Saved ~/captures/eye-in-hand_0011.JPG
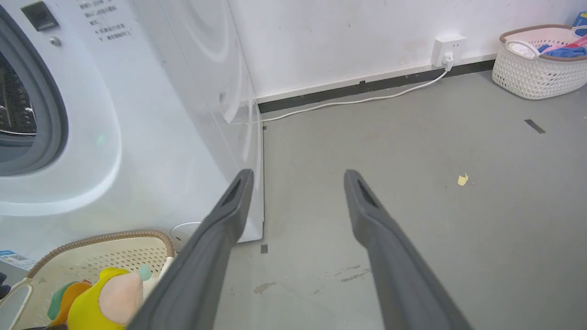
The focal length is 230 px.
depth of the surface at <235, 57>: 580 mm.
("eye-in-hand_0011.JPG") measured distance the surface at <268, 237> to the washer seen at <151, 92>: 400 mm.
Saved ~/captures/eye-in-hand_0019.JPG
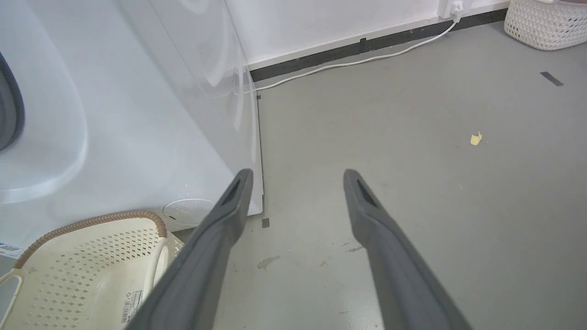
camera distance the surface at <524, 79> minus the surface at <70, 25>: 407 mm.
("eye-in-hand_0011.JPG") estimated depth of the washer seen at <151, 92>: 231 mm.
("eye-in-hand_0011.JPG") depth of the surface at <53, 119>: 261 mm.
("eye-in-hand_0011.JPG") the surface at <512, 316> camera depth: 353 mm.
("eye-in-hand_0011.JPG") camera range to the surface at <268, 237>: 529 mm.
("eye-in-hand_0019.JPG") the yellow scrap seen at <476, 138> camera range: 502 mm.
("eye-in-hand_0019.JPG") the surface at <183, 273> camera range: 60 mm.
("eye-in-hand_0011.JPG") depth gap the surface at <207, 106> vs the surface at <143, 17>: 114 mm.
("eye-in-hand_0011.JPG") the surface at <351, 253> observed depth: 474 mm.
